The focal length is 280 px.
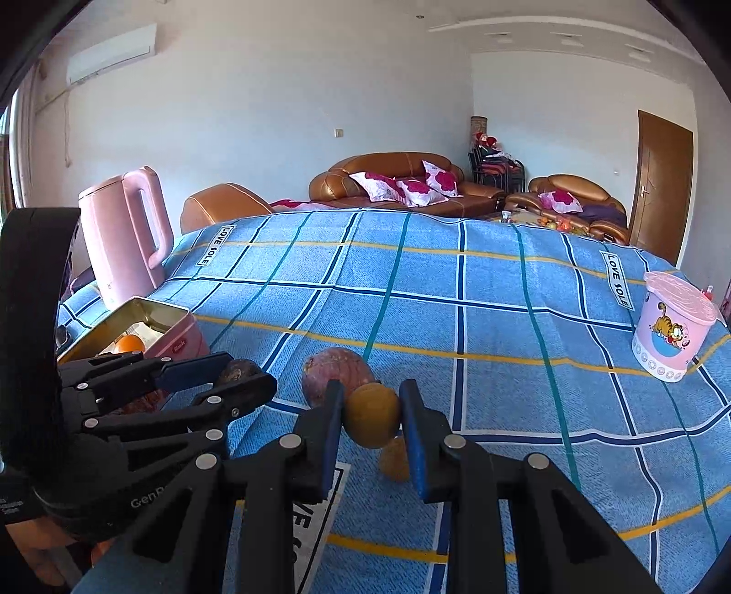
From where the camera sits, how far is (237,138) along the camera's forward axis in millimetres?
1805

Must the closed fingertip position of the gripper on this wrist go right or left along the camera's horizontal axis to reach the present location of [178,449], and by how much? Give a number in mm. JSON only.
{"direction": "left", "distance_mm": 68}

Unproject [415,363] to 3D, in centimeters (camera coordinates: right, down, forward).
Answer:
(3.7, 3.9, 22.0)

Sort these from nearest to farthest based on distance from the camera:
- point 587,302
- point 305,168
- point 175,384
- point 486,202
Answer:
point 175,384, point 587,302, point 305,168, point 486,202

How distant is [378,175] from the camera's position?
221.2 centimetres

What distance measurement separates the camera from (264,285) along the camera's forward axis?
0.33 m

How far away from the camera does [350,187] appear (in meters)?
2.21

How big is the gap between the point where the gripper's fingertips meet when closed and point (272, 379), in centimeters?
6.1

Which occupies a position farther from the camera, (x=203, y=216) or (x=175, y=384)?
(x=203, y=216)

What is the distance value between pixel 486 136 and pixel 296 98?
104.36 inches

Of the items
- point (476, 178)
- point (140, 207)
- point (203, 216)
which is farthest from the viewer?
point (476, 178)

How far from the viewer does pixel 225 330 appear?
269 millimetres

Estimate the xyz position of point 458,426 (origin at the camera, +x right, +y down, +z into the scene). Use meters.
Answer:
(0.058, 0.073, 0.166)

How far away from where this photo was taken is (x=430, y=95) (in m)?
2.75

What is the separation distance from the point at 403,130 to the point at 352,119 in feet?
2.37

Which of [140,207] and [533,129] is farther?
[533,129]

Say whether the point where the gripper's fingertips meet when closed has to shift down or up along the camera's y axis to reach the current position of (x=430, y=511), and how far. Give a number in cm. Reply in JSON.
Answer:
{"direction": "down", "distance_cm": 7.0}

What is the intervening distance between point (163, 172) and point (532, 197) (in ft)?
11.95

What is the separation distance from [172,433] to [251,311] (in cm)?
22.2

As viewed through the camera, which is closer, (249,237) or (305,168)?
(249,237)

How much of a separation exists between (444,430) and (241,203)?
1278 millimetres

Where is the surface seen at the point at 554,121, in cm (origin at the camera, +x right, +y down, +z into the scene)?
(251.2, -260.9, 247.6)

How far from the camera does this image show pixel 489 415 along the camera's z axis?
0.555ft

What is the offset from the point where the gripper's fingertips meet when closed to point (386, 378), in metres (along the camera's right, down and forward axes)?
(0.012, 0.012, 0.081)

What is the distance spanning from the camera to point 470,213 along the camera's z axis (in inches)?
100.03

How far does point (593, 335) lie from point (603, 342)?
15 millimetres

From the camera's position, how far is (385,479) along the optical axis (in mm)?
141
